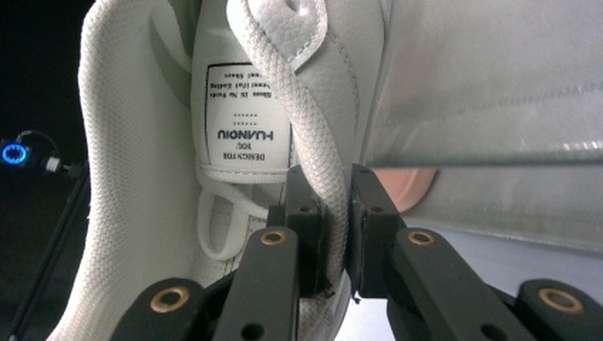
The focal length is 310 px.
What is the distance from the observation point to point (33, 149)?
100.6 cm

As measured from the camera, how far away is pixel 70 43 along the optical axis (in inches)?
41.92

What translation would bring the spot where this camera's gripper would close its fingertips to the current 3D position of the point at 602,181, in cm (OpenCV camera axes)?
(22.4, 0.2, 12.5)

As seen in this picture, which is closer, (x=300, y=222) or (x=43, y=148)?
(x=300, y=222)

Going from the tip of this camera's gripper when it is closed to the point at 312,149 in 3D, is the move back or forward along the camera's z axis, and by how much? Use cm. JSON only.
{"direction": "back", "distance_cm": 2.8}

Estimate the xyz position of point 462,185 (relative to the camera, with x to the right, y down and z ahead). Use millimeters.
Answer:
(172, 17, 328)

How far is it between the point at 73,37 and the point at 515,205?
1.360 meters

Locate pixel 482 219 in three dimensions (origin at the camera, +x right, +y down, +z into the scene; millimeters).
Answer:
(177, 48, 299)

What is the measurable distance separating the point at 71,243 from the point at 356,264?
4.370 ft

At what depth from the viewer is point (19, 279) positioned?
40.33 inches

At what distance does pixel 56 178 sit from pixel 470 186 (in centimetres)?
125.7

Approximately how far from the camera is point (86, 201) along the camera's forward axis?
1098 millimetres

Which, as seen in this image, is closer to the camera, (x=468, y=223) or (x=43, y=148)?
(x=468, y=223)

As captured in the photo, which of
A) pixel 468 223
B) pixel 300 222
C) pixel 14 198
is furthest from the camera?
pixel 14 198

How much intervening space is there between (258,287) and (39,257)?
1.359 m

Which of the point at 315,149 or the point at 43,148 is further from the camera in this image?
the point at 43,148

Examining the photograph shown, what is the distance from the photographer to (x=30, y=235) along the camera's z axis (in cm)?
103.2

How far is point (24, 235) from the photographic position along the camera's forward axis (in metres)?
1.025

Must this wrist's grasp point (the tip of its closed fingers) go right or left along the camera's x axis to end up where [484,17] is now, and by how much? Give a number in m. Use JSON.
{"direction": "right", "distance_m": 0.088}

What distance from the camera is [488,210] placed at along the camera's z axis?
11.70 inches

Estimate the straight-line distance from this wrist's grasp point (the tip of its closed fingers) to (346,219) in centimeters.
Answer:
2.6

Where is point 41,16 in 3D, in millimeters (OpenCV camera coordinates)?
(-861, -511, 1022)

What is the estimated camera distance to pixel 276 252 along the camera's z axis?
0.219 feet

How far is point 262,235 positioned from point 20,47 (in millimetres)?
1348

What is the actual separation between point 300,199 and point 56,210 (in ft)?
4.282

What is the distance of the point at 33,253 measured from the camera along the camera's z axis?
1040 mm

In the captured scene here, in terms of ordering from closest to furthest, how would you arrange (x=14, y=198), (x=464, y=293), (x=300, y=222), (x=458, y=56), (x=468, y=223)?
(x=464, y=293)
(x=300, y=222)
(x=458, y=56)
(x=468, y=223)
(x=14, y=198)
